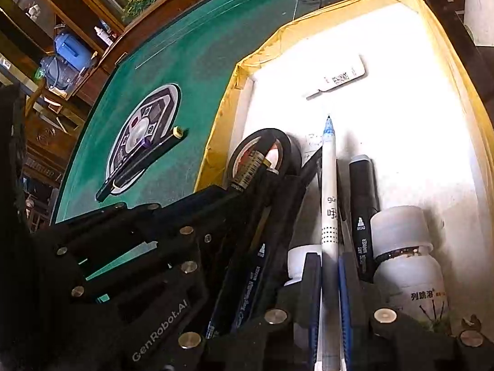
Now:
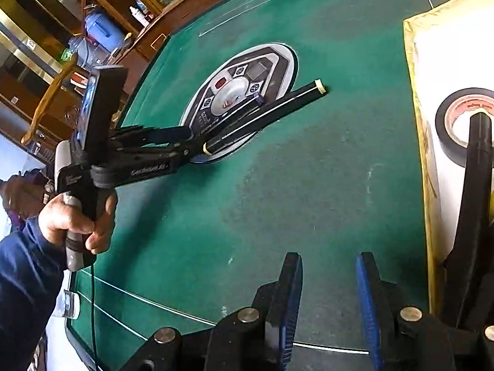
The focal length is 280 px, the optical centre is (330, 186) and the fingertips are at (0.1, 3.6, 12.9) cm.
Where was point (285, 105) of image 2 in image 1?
[157, 148]
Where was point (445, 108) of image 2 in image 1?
[238, 151]
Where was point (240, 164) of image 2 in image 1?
[133, 196]
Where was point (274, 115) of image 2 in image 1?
[152, 156]
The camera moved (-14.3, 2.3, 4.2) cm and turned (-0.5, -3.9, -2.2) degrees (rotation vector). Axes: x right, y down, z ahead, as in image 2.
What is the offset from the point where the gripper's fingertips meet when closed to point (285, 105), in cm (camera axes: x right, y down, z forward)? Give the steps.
In image 1: (157, 148)
Lens distortion: too large to triangulate
Depth by eye ≈ 26.4 cm
Right of the camera ≈ -4.4 cm
Down from the camera ≈ -8.0 cm
Offset = (right, down, depth) - fingertips = (-4.4, -8.0, 26.4) - (0.1, 3.6, 12.9) = (-4.5, -11.6, 13.5) cm
Between the fingers? no
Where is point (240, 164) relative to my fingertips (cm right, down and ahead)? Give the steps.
In image 1: (133, 196)
Lens distortion: too large to triangulate
Depth by eye ≈ 27.0 cm
Right of the camera ≈ -9.0 cm
Down from the camera ≈ -2.3 cm
Offset = (right, down, depth) - fingertips = (-9.0, -2.3, 27.0) - (0.1, 3.6, 12.9) = (-9.1, -5.9, 14.1) cm
Between the fingers? no
